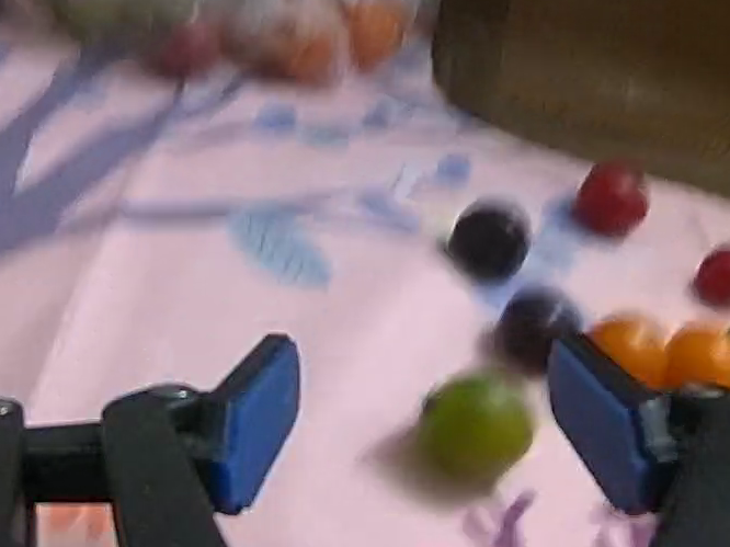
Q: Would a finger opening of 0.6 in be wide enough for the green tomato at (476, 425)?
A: no
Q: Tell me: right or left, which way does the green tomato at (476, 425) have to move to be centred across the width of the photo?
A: left
